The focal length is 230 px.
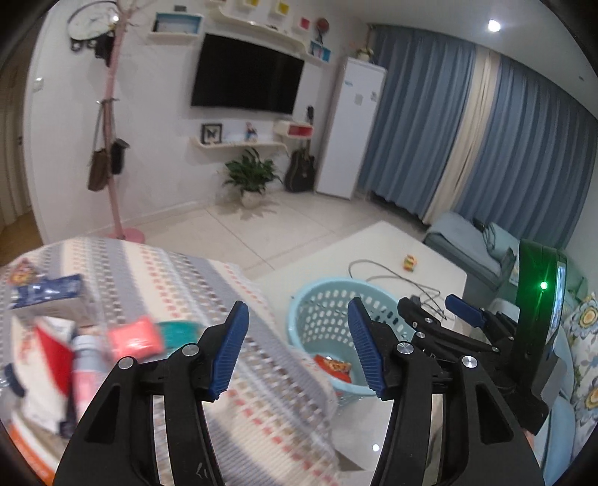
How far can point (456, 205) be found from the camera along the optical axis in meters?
2.089

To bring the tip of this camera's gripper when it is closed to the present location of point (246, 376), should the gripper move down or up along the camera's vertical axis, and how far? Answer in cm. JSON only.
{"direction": "down", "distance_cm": 9.2}

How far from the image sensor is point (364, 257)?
1046 millimetres

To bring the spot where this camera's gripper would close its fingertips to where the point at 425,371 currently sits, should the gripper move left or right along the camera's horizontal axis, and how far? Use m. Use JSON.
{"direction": "right", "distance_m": 0.042}

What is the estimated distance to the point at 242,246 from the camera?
158.8 centimetres

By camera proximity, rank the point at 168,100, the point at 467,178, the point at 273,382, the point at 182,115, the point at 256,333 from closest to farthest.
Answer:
the point at 273,382 → the point at 256,333 → the point at 168,100 → the point at 182,115 → the point at 467,178

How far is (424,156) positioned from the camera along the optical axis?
2166 mm

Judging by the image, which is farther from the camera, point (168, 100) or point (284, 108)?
point (284, 108)

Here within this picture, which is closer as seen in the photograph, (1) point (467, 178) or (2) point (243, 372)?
(2) point (243, 372)

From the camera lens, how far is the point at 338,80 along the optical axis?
2131 mm

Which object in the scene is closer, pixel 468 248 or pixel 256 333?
pixel 256 333

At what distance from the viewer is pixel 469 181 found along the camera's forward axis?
1.911 m

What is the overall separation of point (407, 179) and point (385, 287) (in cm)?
198.0

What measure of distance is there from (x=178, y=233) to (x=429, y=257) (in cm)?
169.6

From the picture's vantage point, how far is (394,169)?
8.160ft

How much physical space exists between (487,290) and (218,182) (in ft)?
7.751

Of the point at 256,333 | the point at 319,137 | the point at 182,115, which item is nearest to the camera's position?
the point at 256,333

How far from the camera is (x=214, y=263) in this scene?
1.111 feet

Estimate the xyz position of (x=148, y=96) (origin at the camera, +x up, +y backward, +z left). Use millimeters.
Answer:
(1041, -1061, 1034)

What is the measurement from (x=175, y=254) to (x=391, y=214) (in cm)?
277.3

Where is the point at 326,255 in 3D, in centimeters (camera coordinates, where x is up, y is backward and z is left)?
(-3.2, -99.6, -11.8)

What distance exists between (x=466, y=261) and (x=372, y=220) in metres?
1.265

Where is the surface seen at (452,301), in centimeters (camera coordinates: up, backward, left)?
(-5.9, -20.8, -16.8)

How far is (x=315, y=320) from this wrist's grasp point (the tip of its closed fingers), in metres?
0.411

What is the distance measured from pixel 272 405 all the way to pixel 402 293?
839 millimetres

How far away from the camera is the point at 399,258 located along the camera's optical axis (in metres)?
1.102

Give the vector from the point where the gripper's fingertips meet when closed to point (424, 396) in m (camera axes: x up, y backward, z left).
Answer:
(-0.009, 0.080, -0.037)
